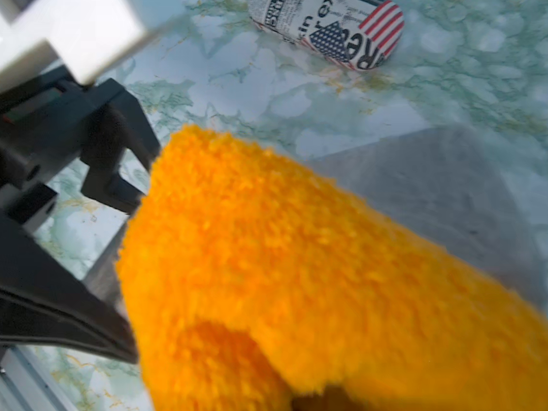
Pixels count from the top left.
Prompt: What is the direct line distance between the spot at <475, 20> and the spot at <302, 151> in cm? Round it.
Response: 19

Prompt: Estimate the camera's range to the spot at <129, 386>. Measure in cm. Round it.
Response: 30

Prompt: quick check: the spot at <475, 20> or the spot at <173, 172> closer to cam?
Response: spot at <173, 172>

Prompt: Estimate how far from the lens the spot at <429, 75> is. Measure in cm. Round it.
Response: 32

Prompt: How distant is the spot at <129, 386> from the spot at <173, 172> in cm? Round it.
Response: 32

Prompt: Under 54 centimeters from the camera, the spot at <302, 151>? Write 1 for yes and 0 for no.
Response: 1

